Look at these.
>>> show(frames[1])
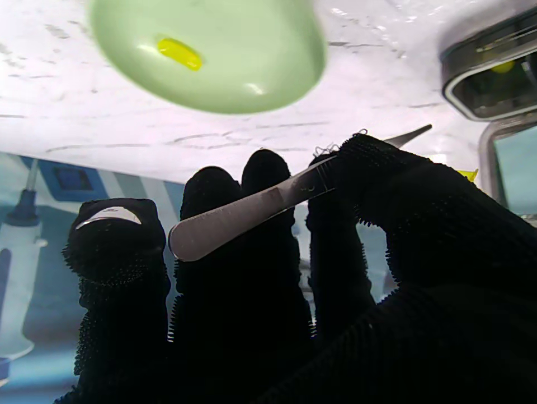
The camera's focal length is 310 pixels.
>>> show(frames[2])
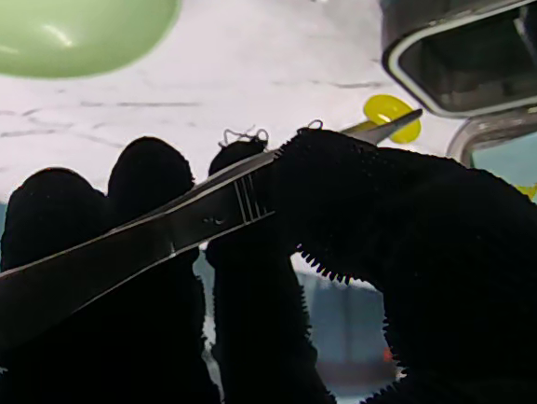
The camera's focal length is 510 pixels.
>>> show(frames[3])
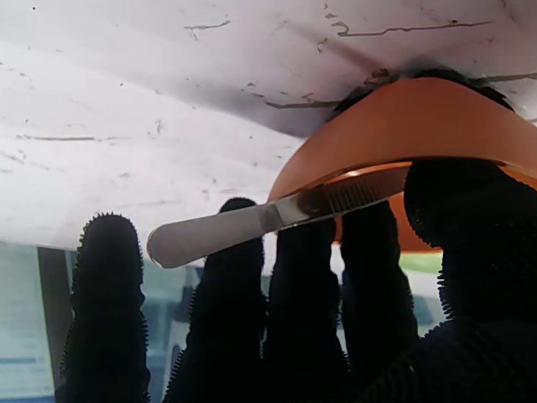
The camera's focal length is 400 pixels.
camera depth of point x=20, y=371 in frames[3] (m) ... 0.559
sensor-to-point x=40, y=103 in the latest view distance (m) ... 0.165
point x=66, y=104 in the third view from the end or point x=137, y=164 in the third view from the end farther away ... point x=137, y=164 in the third view from the end
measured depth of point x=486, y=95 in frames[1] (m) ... 0.166
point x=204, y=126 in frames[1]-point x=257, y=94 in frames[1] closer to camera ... point x=257, y=94 in frames[1]
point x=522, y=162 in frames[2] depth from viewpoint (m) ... 0.197
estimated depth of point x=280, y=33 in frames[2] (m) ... 0.178
